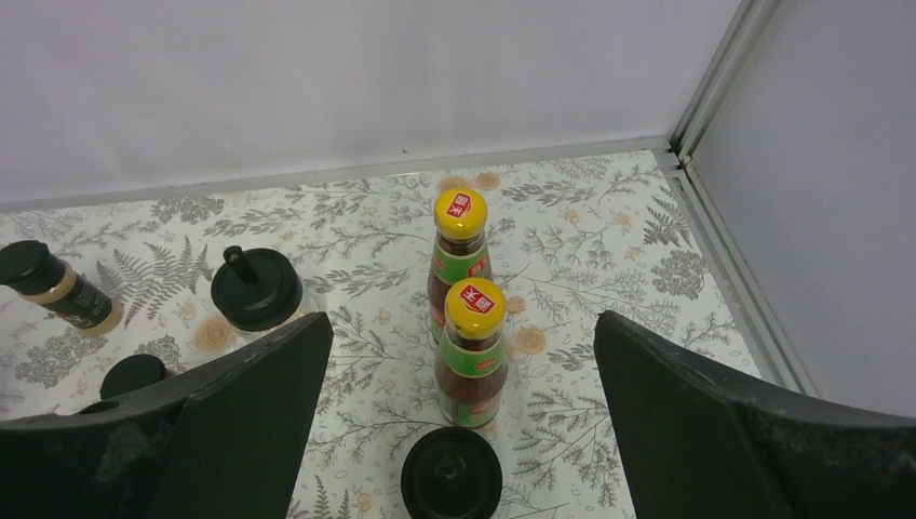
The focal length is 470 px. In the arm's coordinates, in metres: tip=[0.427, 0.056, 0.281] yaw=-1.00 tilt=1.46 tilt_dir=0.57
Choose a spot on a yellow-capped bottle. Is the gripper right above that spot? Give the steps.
Yellow-capped bottle: at (459, 210)
Where the gripper would land: (462, 442)
Error right in the image ~ -0.002 m
Error up in the image ~ 0.118 m
Image right, in the arm's axes = (cos(yaw), sin(yaw)) = (cos(-1.00), sin(-1.00)) = (0.540, -0.841)
Image up, in the arm's axes = (-sin(yaw), cos(yaw)) = (0.841, 0.540)
Move = error right * image right + error up * image up = -0.002 * (0.540, -0.841) + 0.118 * (0.841, 0.540) = (0.098, 0.065) m
Target = tip + move = (0.427, 0.056) + (0.098, 0.065) = (0.525, 0.121) m
Length of the move = sqrt(0.098**2 + 0.065**2) = 0.118 m
Lined up (within 0.02 m)? 0.118 >= 0.02, so no
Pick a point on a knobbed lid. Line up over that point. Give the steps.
Knobbed lid: at (256, 289)
Where the gripper would land: (462, 442)
Error right in the image ~ -0.153 m
Error up in the image ~ 0.108 m
Image right, in the arm's axes = (cos(yaw), sin(yaw)) = (cos(-1.00), sin(-1.00)) = (0.540, -0.841)
Image up, in the arm's axes = (-sin(yaw), cos(yaw)) = (0.841, 0.540)
Move = error right * image right + error up * image up = -0.153 * (0.540, -0.841) + 0.108 * (0.841, 0.540) = (0.008, 0.187) m
Target = tip + move = (0.427, 0.056) + (0.008, 0.187) = (0.435, 0.243) m
Length of the move = sqrt(0.008**2 + 0.187**2) = 0.187 m
Lined up to begin with (within 0.02 m)? 0.187 >= 0.02, so no
